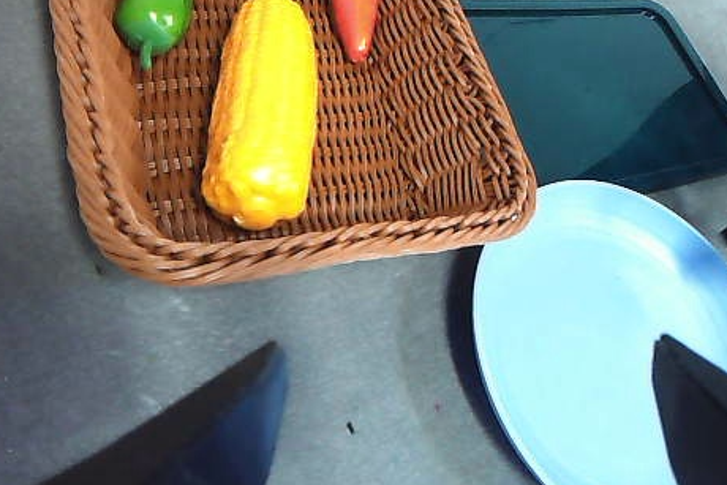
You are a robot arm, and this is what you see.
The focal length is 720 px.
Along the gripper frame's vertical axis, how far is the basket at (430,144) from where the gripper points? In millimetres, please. Down: 44 millimetres.
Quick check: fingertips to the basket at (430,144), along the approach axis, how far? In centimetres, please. 26.5 centimetres.
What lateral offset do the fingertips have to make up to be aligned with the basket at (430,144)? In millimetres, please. Left: 23 millimetres.
